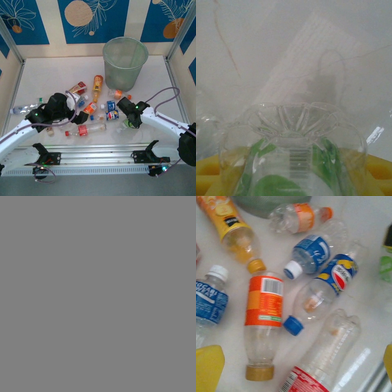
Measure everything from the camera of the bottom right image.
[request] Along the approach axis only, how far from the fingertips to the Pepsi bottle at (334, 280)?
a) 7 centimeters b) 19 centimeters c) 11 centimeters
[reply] b)
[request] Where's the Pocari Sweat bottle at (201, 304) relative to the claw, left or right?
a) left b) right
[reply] a)
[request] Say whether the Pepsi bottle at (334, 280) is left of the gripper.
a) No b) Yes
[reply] a)
